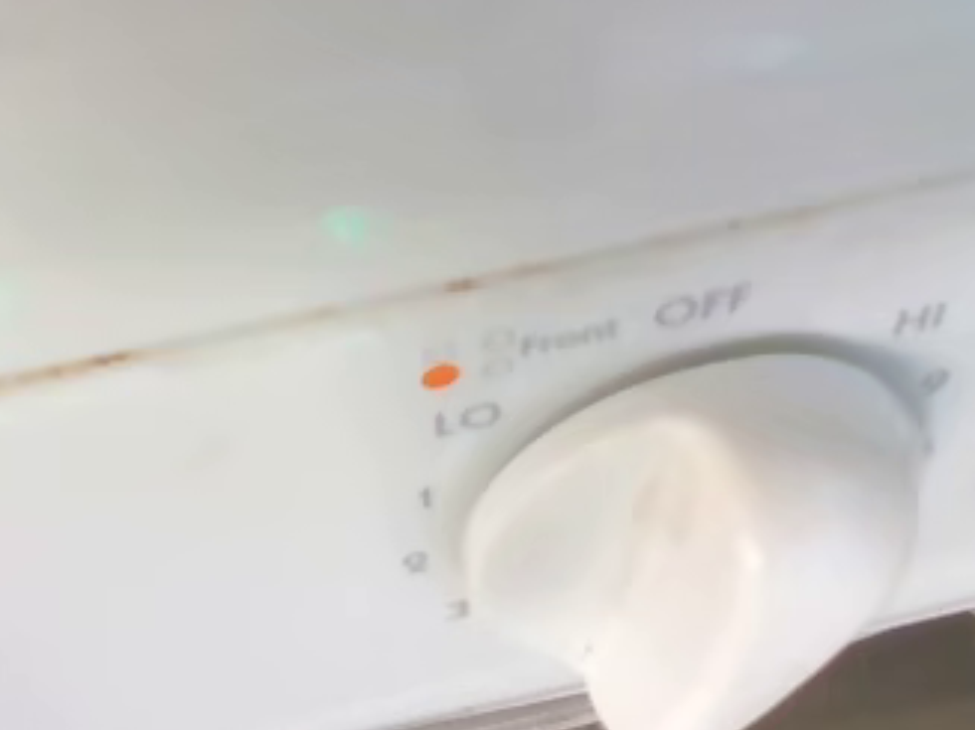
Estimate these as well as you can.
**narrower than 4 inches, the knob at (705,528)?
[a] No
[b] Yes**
b

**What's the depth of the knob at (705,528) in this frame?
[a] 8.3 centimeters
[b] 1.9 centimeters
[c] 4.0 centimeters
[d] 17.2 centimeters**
d

